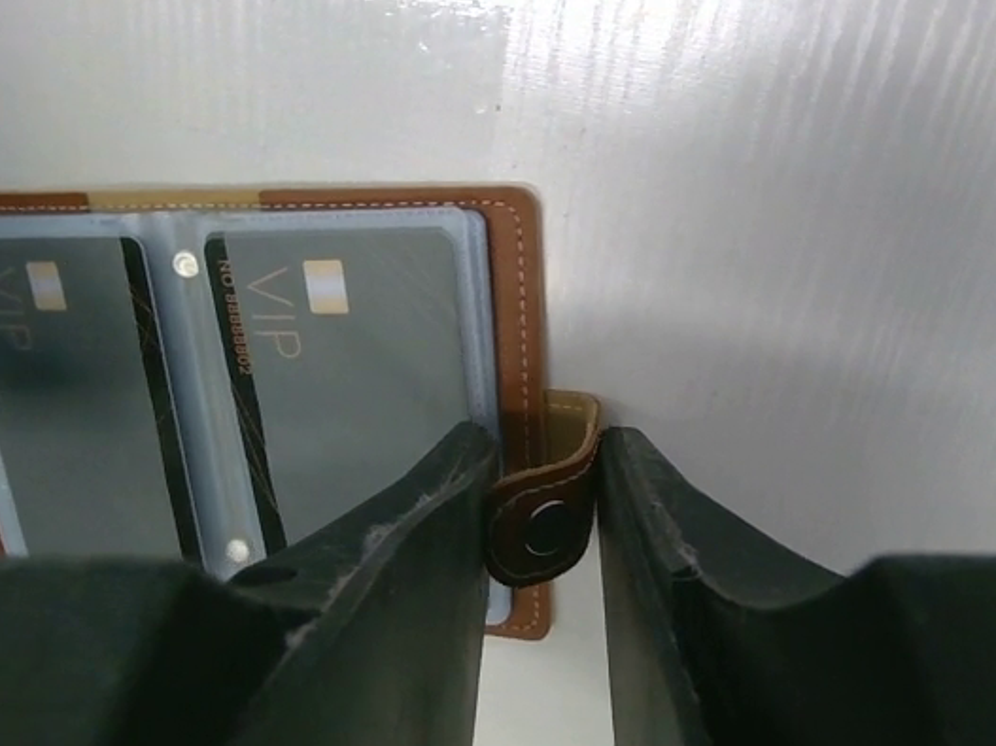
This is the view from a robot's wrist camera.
### Seen from the camera, would moving rightward make the gripper's sideways miss of the grey card near [57, 308] worse?
[A] no
[B] yes
B

### Is a right pan the correct fix for the grey card near [57, 308] being off-centre?
[A] yes
[B] no
B

